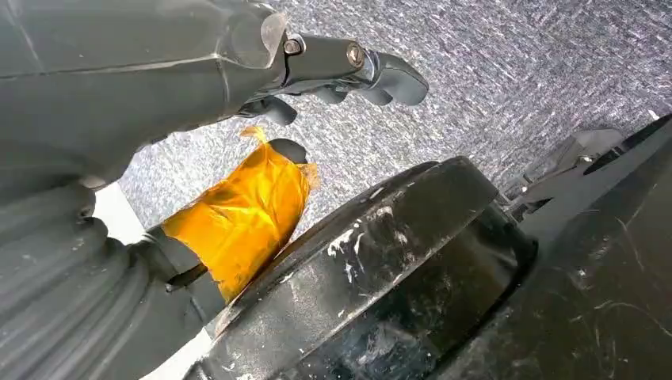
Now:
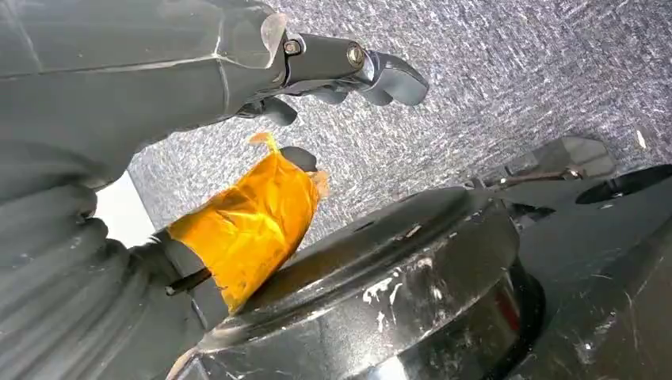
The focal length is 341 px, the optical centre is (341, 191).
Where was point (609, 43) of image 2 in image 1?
[590, 37]
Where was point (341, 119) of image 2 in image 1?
[353, 167]
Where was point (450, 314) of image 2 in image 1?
[420, 256]
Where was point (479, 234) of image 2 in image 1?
[440, 183]
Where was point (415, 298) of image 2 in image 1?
[380, 245]
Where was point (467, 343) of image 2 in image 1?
[448, 287]
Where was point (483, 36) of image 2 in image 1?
[468, 60]
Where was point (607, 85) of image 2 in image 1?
[602, 75]
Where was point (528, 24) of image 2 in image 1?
[506, 39]
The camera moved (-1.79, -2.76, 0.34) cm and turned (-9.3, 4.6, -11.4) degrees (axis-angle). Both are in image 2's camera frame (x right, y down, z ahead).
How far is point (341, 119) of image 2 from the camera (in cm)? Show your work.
In image 1: (353, 167)
Lens distortion: small
Without the rotation = (353, 167) rotated by (9.3, -4.6, 11.4) degrees = (336, 111)
Parallax in y = 111 - 119 = -8 px, too small to triangulate
Depth ≈ 102.4 cm
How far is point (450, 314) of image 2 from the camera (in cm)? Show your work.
In image 1: (420, 256)
Lens distortion: small
Without the rotation = (420, 256) rotated by (9.3, -4.6, 11.4) degrees = (382, 211)
Parallax in y = 211 - 314 = -103 px
Pixels from centre = 211 - 191 = 20 px
Depth = (focal length × move down - pixels from centre × move ahead) / parallax = (341 × (-2.76) - 20 × 0.34) / (-103) = (-941.16 - 6.8) / (-103) = -947.96 / (-103) = 9.2 cm
